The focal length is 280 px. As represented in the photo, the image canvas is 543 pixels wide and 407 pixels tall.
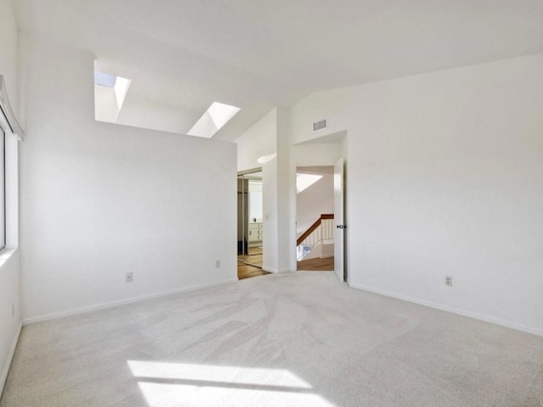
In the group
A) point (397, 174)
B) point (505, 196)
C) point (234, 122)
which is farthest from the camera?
point (234, 122)

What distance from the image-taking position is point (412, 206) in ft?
11.8

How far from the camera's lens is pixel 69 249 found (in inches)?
121

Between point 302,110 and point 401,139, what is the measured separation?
6.34 feet

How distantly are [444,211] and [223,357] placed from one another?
2.90 m

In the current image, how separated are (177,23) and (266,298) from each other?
10.7 ft

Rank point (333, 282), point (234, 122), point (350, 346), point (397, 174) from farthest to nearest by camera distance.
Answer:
point (234, 122) > point (333, 282) > point (397, 174) > point (350, 346)

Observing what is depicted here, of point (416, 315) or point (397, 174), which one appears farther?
point (397, 174)

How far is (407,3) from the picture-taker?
227 cm

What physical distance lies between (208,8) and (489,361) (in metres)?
3.75

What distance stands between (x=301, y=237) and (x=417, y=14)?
5.12 m

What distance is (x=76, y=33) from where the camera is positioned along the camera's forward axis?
2.89 m

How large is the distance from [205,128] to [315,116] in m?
2.56

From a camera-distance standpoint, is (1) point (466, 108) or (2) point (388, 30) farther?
(1) point (466, 108)

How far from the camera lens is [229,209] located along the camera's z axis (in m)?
4.46

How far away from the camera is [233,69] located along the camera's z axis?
3.67m

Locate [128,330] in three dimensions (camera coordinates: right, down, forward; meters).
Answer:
(-1.40, 1.24, 2.70)

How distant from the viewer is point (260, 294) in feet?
12.5

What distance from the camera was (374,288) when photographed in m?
3.99

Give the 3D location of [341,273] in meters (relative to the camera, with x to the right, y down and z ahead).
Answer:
(1.15, 1.15, 4.61)

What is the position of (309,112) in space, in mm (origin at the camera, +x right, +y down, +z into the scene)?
(665, -1585, 4848)

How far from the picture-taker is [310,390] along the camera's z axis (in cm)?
184

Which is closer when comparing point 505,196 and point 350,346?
point 350,346
